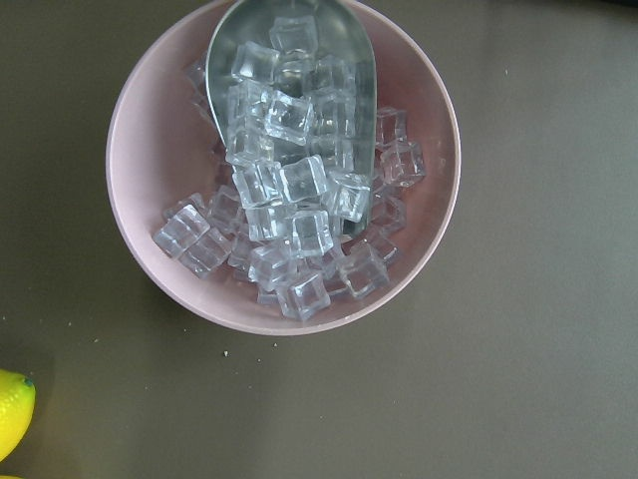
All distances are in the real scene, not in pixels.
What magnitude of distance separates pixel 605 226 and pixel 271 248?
0.257 metres

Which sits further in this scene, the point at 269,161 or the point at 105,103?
the point at 105,103

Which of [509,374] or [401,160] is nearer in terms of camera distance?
[401,160]

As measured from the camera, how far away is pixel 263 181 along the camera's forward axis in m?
0.268

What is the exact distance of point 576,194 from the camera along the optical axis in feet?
1.152

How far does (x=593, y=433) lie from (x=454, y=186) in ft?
0.742

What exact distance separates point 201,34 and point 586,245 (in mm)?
310

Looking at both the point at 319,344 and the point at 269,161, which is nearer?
the point at 269,161

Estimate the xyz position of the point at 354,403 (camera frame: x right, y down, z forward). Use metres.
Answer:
(0.025, 0.122, 0.340)

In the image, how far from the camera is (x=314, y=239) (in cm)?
26.0

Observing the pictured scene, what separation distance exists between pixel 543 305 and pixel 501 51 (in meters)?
0.200

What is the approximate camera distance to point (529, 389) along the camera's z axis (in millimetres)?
339

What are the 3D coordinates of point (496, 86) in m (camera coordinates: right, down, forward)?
(0.138, -0.119, 0.360)

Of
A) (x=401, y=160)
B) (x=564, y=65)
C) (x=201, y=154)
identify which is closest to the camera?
(x=401, y=160)

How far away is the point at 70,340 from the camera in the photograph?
349mm

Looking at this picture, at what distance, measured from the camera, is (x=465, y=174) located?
0.354m

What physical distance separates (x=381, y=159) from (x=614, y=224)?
191 mm

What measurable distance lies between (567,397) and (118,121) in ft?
1.173

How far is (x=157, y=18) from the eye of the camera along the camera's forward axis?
1.224ft

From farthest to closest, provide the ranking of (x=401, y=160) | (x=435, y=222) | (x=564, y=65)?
(x=564, y=65) > (x=401, y=160) > (x=435, y=222)

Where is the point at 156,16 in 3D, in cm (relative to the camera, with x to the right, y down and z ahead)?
(-13.3, -18.0, 37.3)

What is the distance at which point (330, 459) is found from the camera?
337mm

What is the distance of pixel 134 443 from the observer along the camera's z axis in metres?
0.341
